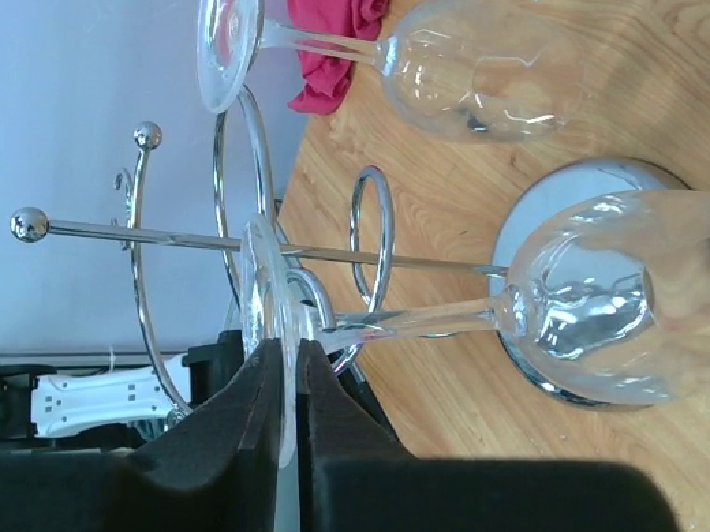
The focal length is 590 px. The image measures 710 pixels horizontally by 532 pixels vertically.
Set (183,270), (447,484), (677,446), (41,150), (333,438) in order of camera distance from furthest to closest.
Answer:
(183,270) → (41,150) → (677,446) → (333,438) → (447,484)

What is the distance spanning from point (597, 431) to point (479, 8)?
0.804ft

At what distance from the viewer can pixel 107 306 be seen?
0.829m

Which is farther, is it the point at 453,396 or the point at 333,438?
the point at 453,396

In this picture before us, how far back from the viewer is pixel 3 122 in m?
0.632

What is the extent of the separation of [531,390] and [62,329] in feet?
2.260

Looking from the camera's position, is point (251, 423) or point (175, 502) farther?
point (251, 423)

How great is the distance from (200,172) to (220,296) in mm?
219

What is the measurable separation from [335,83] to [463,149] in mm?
218

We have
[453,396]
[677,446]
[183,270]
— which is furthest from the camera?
[183,270]

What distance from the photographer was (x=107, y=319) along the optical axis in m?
0.844

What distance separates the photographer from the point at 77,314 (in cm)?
81.7

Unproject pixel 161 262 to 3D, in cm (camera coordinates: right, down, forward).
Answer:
(-27.7, -0.5, 82.2)

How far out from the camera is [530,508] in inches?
1.26

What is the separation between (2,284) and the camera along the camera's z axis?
74.5cm

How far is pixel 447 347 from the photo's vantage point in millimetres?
473

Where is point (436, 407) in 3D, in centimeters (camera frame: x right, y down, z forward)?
(6.5, 11.5, 48.0)

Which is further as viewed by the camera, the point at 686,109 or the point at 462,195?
the point at 462,195

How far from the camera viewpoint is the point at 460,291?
1.514ft

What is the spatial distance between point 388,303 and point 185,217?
37.8 centimetres

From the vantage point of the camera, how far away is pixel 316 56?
63.2cm

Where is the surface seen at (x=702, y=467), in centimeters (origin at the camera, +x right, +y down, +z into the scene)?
(17.2, 10.0, 30.1)

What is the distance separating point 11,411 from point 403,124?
0.493 metres
